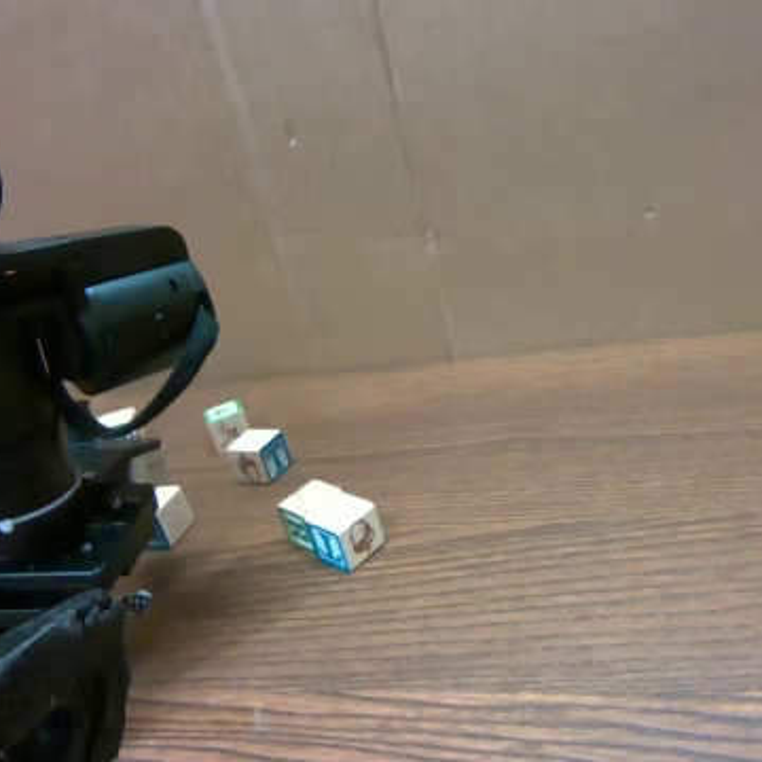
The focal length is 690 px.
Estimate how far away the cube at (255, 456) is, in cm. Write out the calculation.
Actual span: about 4.6 cm
Edges: (227, 456), (291, 456)
Apparent span = 291 - 227 = 64 px
Distance from the camera = focal length * actual span / apparent span = 690 * 4.6 / 64 = 49.6 cm
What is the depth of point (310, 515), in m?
0.41
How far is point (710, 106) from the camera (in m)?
0.53
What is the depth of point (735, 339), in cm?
58.4
